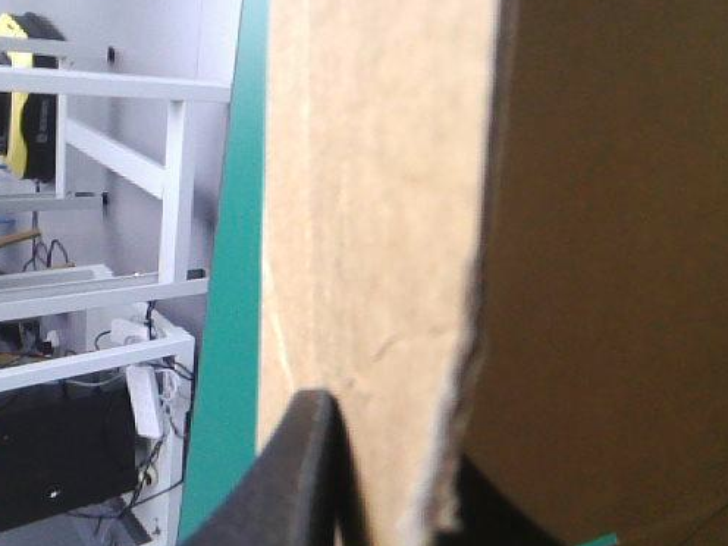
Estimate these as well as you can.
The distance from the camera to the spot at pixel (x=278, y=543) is 3 inches.
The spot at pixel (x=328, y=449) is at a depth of 4 inches.
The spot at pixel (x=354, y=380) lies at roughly 4 inches from the camera.
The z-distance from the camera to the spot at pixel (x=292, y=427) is 4 inches.
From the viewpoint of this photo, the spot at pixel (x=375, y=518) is 3 inches away.
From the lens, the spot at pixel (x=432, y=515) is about 3 inches away.
